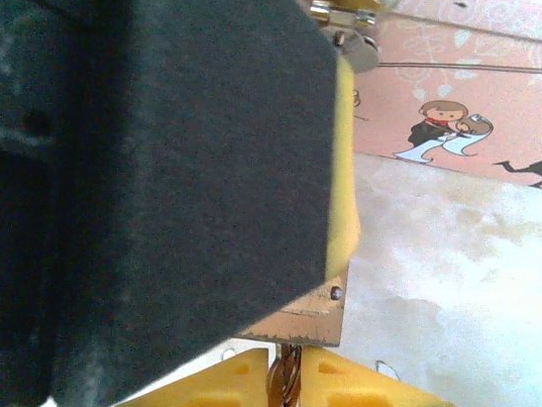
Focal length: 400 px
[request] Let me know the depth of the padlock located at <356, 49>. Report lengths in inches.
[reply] Roughly 3.9 inches
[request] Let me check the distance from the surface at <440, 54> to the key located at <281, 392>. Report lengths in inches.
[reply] Roughly 3.5 inches
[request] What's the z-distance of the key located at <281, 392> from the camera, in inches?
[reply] Roughly 3.4 inches
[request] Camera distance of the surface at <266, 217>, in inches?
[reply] Roughly 2.0 inches
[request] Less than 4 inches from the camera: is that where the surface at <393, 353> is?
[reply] No
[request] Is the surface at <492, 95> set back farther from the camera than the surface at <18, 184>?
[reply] Yes
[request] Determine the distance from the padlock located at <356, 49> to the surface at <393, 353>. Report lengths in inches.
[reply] Roughly 3.8 inches
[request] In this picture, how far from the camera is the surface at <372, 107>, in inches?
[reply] Roughly 4.9 inches
